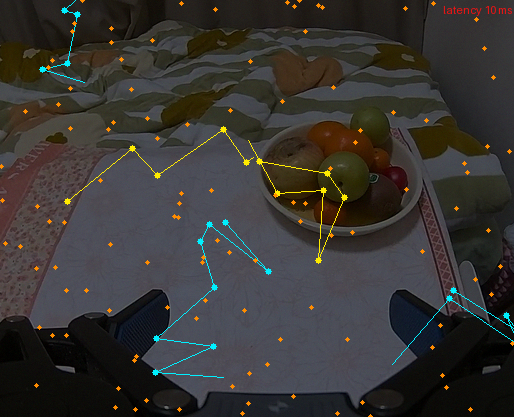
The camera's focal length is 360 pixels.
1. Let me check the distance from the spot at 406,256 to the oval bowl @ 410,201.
6.2 centimeters
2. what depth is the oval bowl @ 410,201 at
38.1 centimeters
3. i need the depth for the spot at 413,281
35.1 centimeters
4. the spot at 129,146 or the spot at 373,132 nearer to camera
the spot at 373,132
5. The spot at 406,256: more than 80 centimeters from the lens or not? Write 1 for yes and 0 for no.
0
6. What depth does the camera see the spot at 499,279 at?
74.4 centimeters
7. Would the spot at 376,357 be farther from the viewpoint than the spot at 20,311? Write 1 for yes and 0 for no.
0
